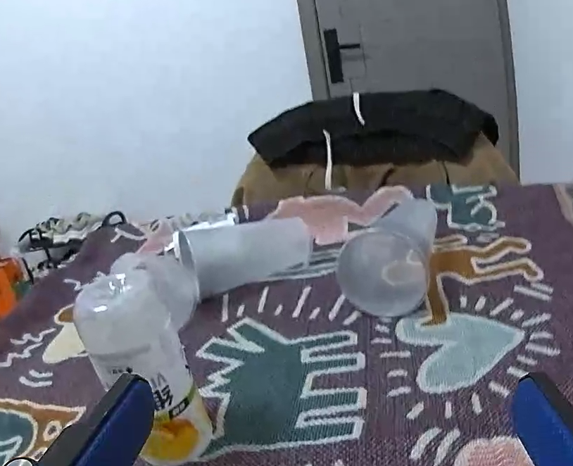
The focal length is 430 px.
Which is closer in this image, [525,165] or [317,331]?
[317,331]

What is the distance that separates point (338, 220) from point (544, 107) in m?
1.257

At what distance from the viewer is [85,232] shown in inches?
76.87

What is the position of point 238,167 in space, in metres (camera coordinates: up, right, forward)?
(0.300, -0.224, 1.983)

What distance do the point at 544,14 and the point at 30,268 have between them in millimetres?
2678

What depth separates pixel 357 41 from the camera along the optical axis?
169.3cm

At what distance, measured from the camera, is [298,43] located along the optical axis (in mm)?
1739

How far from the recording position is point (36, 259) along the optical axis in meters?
2.076

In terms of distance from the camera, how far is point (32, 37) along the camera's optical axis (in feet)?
6.017

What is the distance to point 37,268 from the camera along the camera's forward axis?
209.9 cm

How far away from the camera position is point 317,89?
1.796m

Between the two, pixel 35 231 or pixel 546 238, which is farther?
pixel 35 231

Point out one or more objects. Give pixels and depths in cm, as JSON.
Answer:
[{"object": "purple patterned cloth", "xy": [466, 388], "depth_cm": 28.6}]

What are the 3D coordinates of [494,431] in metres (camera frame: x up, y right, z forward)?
(-0.131, 0.134, 0.239)

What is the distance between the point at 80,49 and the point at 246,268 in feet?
6.296

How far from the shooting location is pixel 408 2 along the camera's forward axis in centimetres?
160.0

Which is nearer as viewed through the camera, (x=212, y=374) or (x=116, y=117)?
(x=212, y=374)

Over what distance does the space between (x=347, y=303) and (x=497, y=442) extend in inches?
9.04
